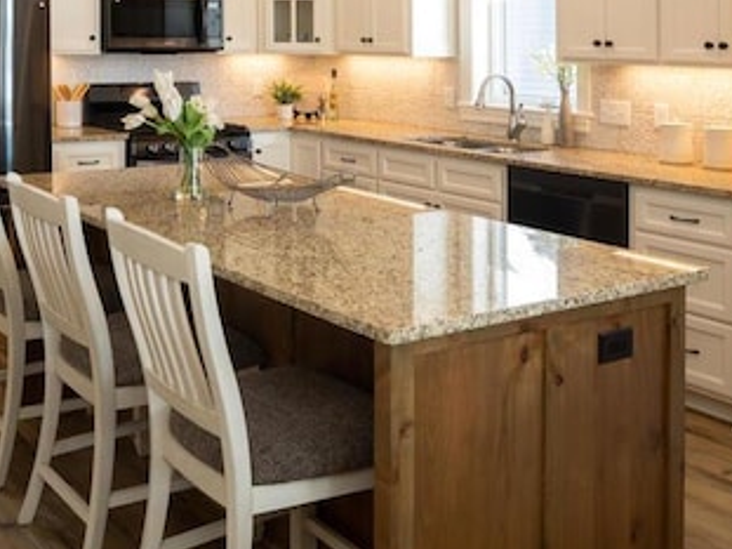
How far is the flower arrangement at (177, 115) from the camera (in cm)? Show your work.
Edges: (129, 98), (219, 127)
Physical size ≈ 29.4 cm
Apparent size = √((219 − 129)² + (127 − 98)²) = 95 px
Focal length ≈ 1120 px
Depth = focal length × physical size / apparent size = 1120 × 29.4 / 95 = 346.6 cm
